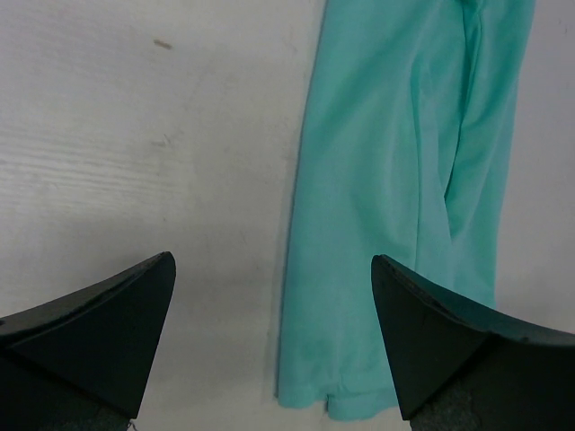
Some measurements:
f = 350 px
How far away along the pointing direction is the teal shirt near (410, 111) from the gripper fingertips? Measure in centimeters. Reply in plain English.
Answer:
Moving straight along its axis, the tool tip reaches the level of the teal shirt near (410, 111) after 16.2 cm.
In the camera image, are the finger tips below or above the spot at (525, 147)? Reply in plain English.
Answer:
The finger tips appear below the spot at (525, 147) in the camera image.
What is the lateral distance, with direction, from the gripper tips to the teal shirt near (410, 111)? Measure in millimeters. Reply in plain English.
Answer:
The horizontal offset in the image from the tool tip to the teal shirt near (410, 111) is 101 mm right.
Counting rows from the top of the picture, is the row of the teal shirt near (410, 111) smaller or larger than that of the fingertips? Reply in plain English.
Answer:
The row number is smaller for the teal shirt near (410, 111).
